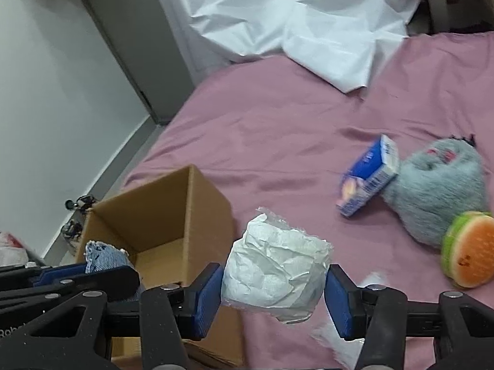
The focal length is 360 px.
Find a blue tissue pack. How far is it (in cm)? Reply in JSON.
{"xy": [376, 167], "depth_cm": 31.0}
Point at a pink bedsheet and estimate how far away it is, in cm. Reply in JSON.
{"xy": [270, 133], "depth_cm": 51.4}
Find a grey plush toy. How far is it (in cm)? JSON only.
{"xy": [437, 184], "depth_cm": 25.0}
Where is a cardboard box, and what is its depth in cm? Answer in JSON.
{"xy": [172, 223], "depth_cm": 41.3}
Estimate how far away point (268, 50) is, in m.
0.69
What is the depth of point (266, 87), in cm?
61.4
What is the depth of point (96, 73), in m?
1.45
